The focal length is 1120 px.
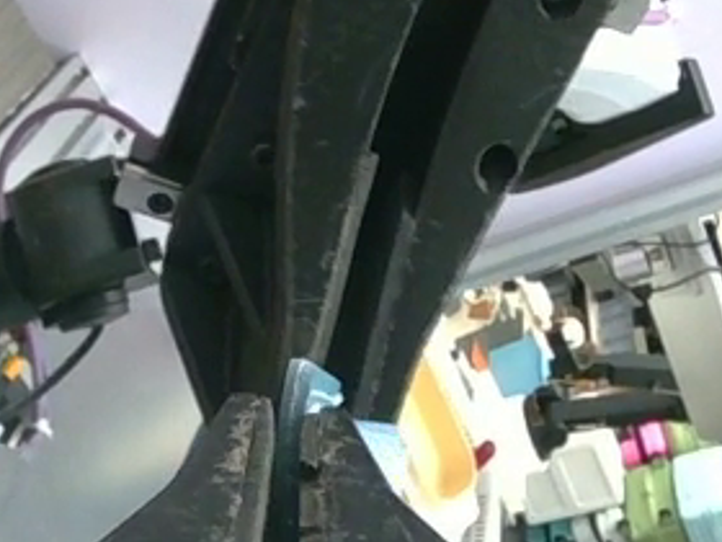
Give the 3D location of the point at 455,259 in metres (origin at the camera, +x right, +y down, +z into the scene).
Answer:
(0.017, -0.002, 0.203)

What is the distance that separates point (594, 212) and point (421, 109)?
2.407 feet

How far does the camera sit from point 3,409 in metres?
0.673

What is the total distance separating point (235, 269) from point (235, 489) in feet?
0.368

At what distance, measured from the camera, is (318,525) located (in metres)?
0.096

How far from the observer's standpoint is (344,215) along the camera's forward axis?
0.194 metres

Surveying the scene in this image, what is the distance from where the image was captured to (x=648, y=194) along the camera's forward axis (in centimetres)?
90.3

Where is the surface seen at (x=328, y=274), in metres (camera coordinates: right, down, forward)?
(-0.006, 0.001, 0.193)

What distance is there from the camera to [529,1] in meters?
0.198

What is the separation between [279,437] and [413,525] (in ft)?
0.110

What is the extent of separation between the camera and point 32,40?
2.793 feet

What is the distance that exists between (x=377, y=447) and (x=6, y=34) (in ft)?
2.325

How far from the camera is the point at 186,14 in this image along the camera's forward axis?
865mm

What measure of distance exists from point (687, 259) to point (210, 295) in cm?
100.0

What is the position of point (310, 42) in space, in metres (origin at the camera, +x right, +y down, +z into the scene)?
(-0.009, -0.039, 0.191)

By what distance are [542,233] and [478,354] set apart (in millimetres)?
662

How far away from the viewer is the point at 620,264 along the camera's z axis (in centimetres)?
118.0

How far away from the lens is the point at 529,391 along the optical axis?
1.628 metres
